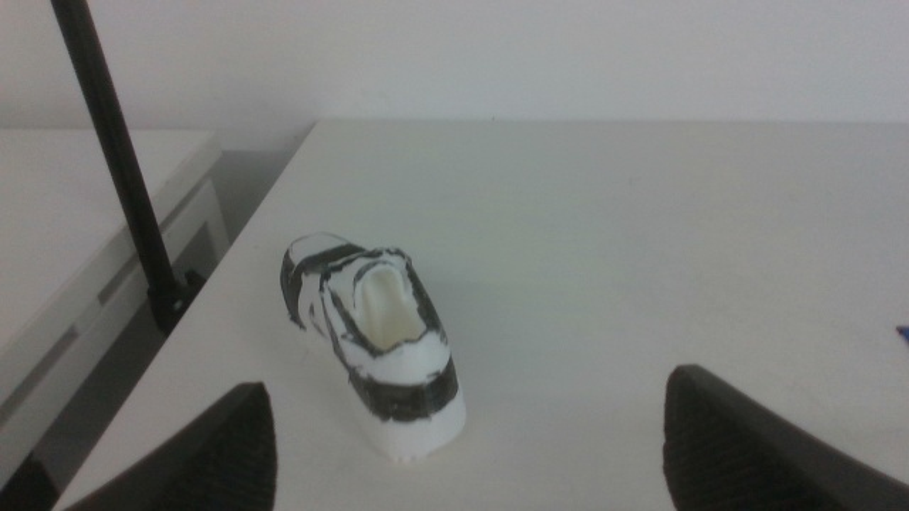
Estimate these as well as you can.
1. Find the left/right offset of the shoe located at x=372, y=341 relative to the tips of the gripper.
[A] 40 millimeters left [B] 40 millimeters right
A
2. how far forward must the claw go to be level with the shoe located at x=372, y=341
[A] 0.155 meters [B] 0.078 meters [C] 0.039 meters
A
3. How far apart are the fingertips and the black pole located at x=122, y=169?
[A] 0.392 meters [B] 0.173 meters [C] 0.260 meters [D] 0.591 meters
A
